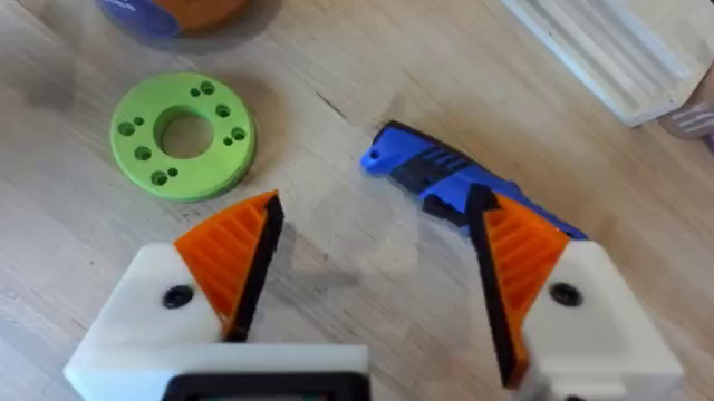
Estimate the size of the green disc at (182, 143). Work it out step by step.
Physical span: about 9.1 cm
Edge pixels: (182, 72), (182, 199)
Span in pixels = 199 - 72 = 127 px
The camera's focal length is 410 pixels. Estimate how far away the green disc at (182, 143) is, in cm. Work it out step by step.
Depth = focal length * physical span / span in pixels = 410 * 9.1 / 127 = 29.4 cm
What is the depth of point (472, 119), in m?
0.355
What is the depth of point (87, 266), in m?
0.260
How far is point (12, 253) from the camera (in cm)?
25.3
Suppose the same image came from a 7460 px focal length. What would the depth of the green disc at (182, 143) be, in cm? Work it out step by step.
Depth = focal length * physical span / span in pixels = 7460 * 9.1 / 127 = 534.5 cm
